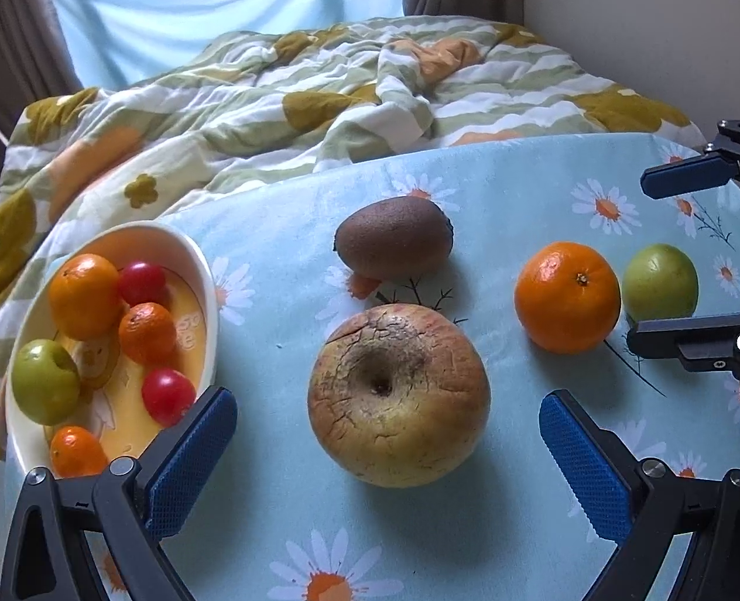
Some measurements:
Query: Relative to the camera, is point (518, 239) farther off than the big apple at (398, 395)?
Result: yes
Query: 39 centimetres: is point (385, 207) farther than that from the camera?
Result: no
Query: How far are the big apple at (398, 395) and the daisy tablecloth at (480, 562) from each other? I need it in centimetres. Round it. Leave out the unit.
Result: 10
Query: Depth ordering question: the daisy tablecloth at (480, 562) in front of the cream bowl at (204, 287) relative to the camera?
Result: yes
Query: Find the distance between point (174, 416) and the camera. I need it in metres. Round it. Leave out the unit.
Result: 0.15
